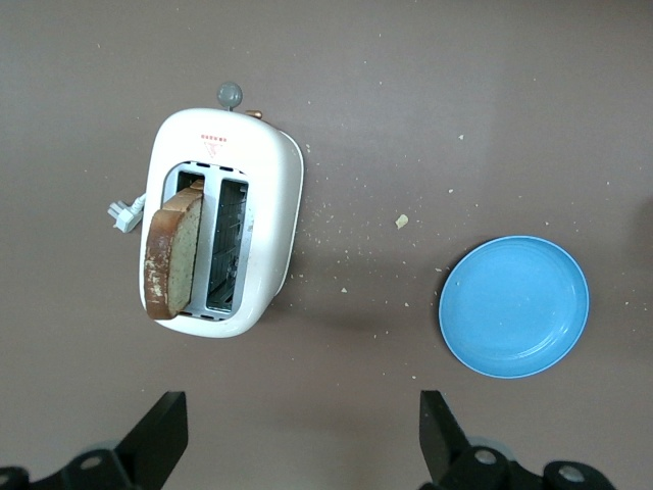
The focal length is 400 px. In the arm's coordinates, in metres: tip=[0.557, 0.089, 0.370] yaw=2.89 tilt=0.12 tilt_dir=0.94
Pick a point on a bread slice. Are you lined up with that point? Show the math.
Bread slice: at (170, 247)
Where the gripper would land: (334, 240)
Error right in the picture ~ -0.119 m
Error up in the picture ~ 0.037 m
Picture right, in the arm's axes = (cos(yaw), sin(yaw)) = (cos(2.89), sin(2.89)) = (-0.969, 0.249)
Picture up, in the arm's axes = (-sin(yaw), cos(yaw)) = (-0.249, -0.969)
Move = error right * picture right + error up * picture up = -0.119 * (-0.969, 0.249) + 0.037 * (-0.249, -0.969) = (0.106, -0.065) m
Target = tip + move = (0.557, 0.089) + (0.106, -0.065) = (0.663, 0.024) m
Length of the move = sqrt(0.106**2 + (-0.065)**2) = 0.124 m
Lined up (within 0.02 m)? 0.124 >= 0.02, so no
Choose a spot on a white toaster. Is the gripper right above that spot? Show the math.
White toaster: at (248, 162)
Where the gripper would land: (334, 240)
Error right in the picture ~ -0.070 m
Error up in the picture ~ 0.101 m
Picture right, in the arm's axes = (cos(yaw), sin(yaw)) = (cos(2.89), sin(2.89)) = (-0.969, 0.249)
Picture up, in the arm's axes = (-sin(yaw), cos(yaw)) = (-0.249, -0.969)
Move = error right * picture right + error up * picture up = -0.070 * (-0.969, 0.249) + 0.101 * (-0.249, -0.969) = (0.043, -0.115) m
Target = tip + move = (0.557, 0.089) + (0.043, -0.115) = (0.600, -0.026) m
Length of the move = sqrt(0.043**2 + (-0.115)**2) = 0.123 m
Lined up (within 0.02 m)? 0.123 >= 0.02, so no
